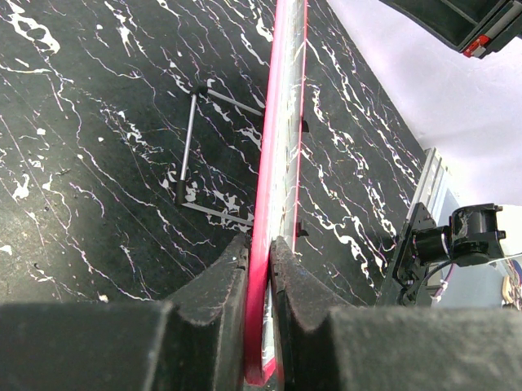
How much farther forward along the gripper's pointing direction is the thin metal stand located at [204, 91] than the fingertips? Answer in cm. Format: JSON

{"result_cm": 28.4}

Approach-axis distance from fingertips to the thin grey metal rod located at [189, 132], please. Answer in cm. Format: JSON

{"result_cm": 22.5}

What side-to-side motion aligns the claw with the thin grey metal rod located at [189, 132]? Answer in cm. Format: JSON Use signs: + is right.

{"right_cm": -8.0}

